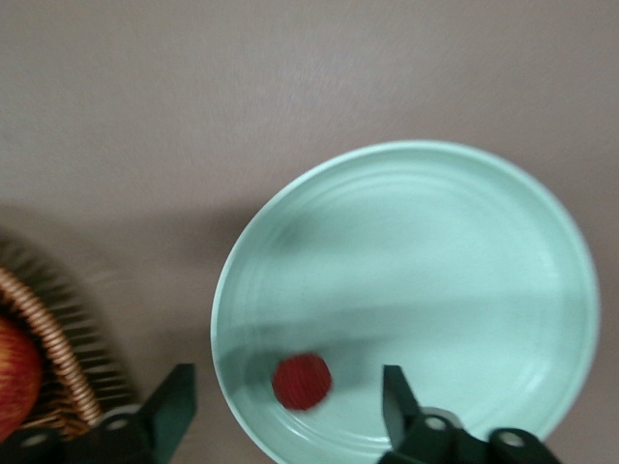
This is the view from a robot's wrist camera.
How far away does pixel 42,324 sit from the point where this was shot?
About 17.6 cm.

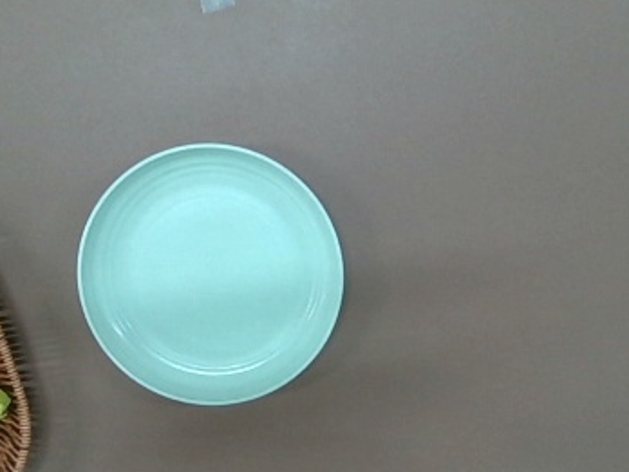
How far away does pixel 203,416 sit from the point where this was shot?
About 55.6 cm.

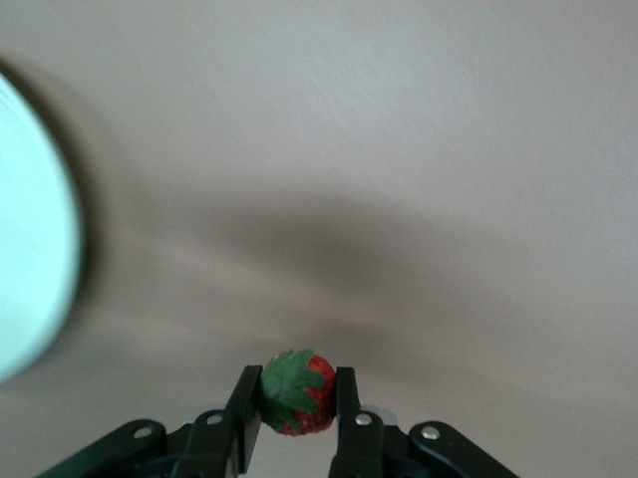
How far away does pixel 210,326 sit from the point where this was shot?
About 22.2 cm.

